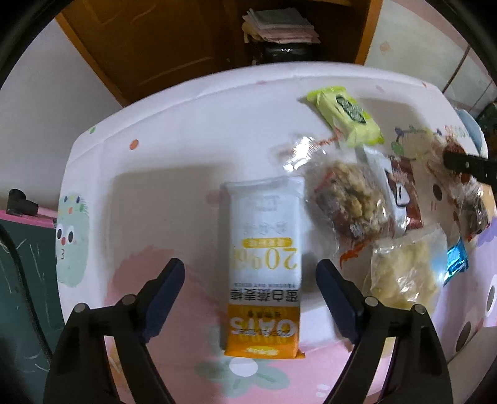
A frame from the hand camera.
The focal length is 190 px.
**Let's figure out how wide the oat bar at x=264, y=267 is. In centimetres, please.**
4.2 centimetres.

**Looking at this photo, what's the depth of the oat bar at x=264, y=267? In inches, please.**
4.1 inches.

